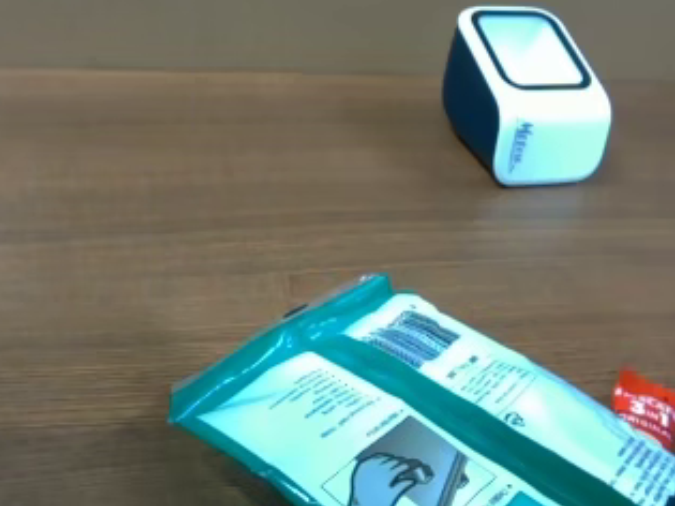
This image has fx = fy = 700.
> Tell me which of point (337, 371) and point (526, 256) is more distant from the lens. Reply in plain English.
Point (526, 256) is more distant.
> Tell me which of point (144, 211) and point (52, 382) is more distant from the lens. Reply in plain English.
Point (144, 211) is more distant.
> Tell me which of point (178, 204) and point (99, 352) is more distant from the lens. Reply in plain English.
Point (178, 204) is more distant.
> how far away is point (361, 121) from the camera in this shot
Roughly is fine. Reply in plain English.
That's 22 inches.
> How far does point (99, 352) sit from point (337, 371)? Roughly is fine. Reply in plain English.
I get 5 inches.
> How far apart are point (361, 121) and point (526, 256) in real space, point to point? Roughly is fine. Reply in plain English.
Straight line: 7 inches.
